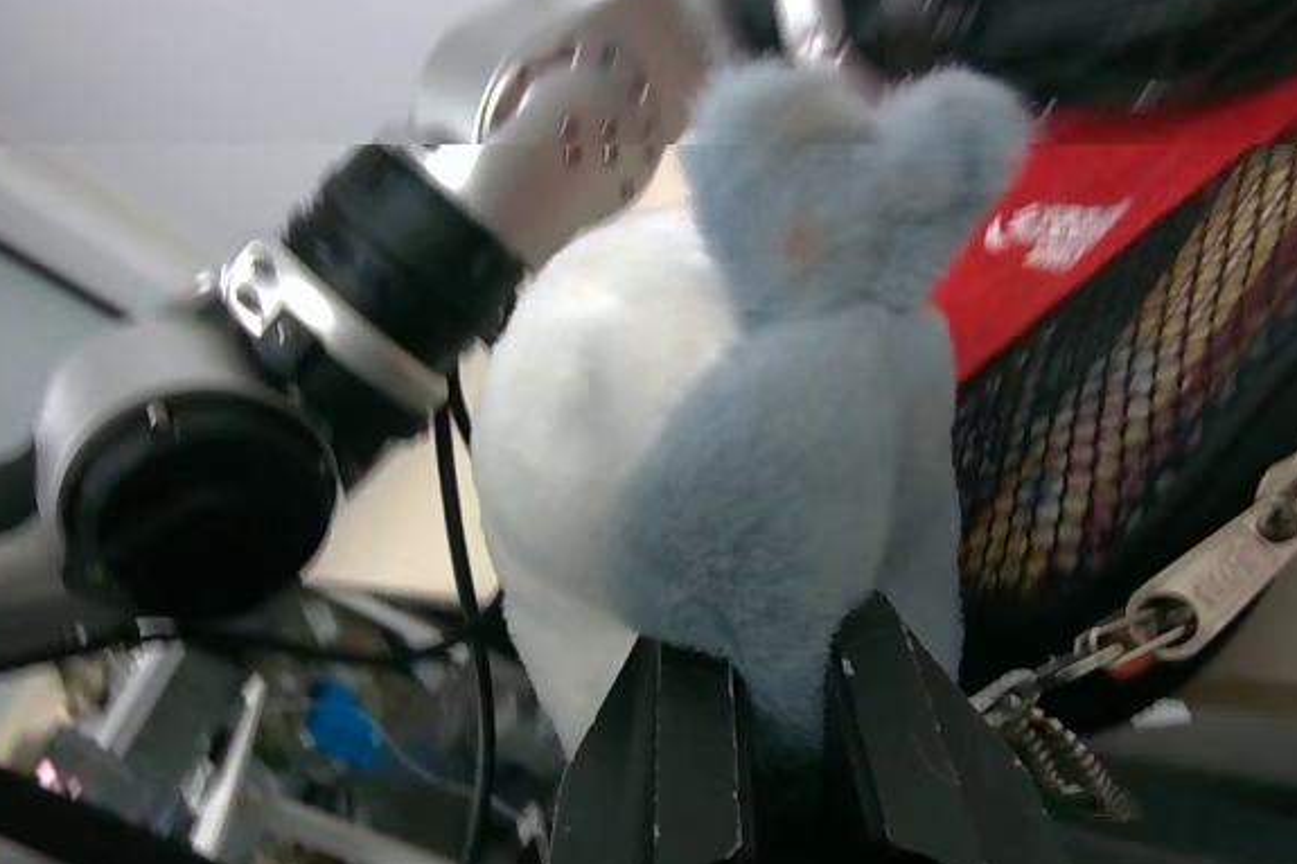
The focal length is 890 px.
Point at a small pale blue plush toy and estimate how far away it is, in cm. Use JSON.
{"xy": [713, 425], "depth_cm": 7.3}
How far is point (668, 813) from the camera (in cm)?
6.3
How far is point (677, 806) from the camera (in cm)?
6.3
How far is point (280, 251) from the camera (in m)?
0.22
